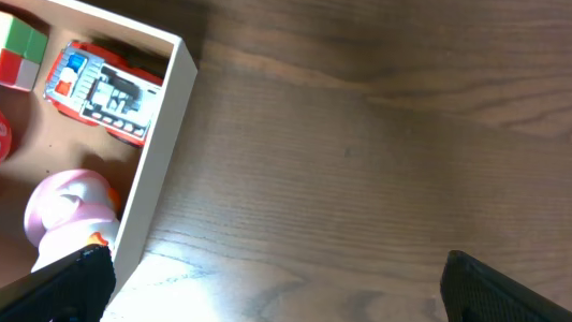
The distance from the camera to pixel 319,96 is 32.5 centimeters.
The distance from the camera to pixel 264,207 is 32.3 centimeters.
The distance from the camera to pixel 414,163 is 34.3 centimeters.
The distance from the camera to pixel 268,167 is 32.2 centimeters.
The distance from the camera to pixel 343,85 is 32.8 centimeters.
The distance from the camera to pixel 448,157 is 34.8 centimeters.
